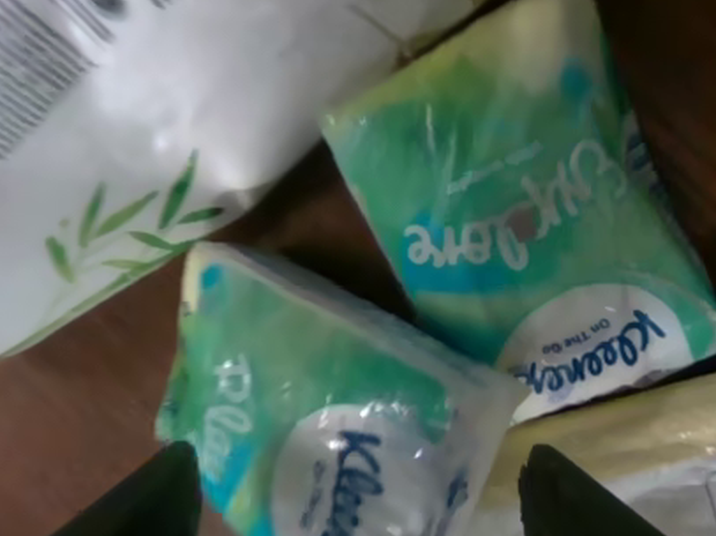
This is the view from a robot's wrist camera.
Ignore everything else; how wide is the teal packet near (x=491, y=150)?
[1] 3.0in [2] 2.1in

2

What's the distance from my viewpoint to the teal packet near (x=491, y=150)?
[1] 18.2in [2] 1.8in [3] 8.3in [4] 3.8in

4

